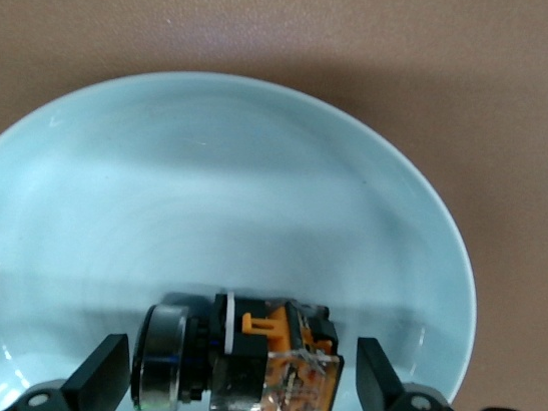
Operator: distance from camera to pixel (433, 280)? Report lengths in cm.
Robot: 13.4 centimetres
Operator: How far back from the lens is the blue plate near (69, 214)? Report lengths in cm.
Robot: 13.5 centimetres
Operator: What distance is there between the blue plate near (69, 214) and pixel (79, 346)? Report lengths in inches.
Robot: 2.3 inches
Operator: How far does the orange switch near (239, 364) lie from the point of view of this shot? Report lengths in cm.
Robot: 12.3 centimetres
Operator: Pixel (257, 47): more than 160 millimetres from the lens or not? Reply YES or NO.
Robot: NO
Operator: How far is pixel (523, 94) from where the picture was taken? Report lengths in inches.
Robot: 4.8 inches
